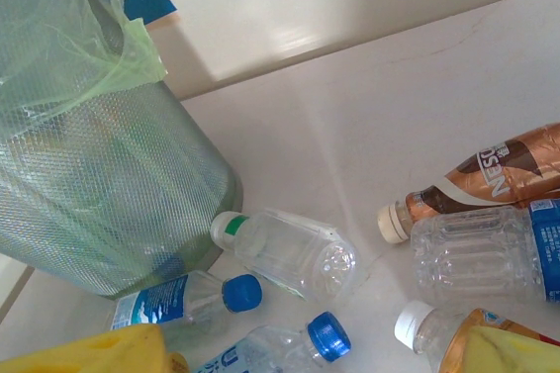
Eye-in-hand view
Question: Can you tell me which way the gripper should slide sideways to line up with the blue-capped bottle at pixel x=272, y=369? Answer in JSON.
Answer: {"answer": "left"}

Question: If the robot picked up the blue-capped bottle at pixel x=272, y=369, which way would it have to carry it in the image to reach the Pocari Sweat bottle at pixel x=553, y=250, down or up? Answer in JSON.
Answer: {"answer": "up"}

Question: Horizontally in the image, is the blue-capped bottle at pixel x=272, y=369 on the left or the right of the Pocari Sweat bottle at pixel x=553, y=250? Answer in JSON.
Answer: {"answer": "left"}

